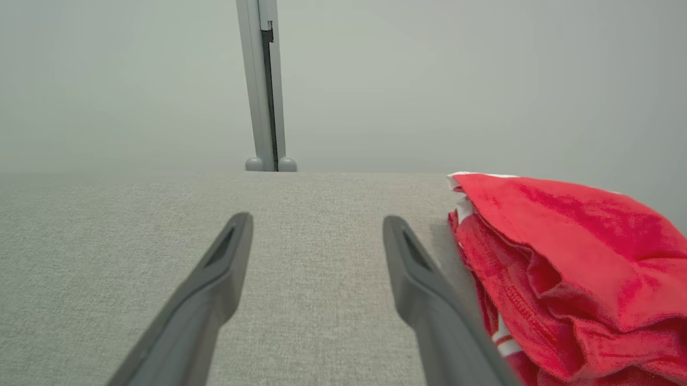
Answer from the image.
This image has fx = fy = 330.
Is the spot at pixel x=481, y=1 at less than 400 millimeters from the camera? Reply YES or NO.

NO

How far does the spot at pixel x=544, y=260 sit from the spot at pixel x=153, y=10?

Roughly 673 millimeters in a straight line.

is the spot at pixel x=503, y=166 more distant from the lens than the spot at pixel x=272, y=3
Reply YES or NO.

YES

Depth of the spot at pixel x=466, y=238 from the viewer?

231 millimeters.

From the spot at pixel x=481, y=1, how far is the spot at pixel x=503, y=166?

Straight line: 316 millimeters.

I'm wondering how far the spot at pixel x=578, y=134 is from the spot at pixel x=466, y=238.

It's about 592 millimeters.

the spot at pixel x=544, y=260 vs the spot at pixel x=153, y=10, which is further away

Probably the spot at pixel x=153, y=10.

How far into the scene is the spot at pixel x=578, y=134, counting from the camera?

669 millimeters, roughly.

